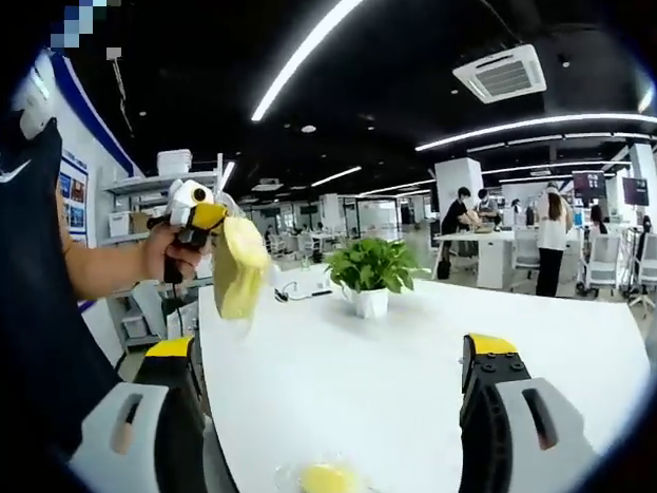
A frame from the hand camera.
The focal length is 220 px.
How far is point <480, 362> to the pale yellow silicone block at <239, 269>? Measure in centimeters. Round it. 17 cm
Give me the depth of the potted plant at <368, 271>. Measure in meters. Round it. 0.75 m
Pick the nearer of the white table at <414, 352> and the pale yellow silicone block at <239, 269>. the pale yellow silicone block
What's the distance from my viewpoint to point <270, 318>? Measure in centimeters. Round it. 95 cm
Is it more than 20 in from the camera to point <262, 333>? yes
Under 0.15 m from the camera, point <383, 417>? no
